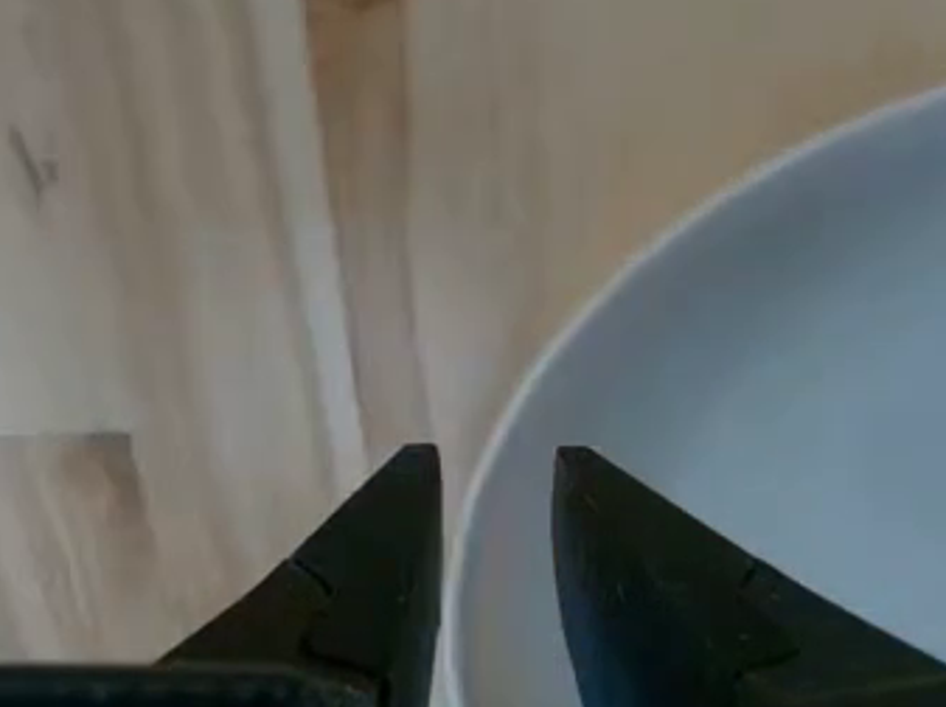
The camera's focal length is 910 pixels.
Q1. Still short of the grey-beige plate near (924, 436) after the jaws advance 0.03 meters straight ahead?
A1. yep

Q2. Operator question: is the grey-beige plate near (924, 436) to the gripper's left in this view?
A2. nope

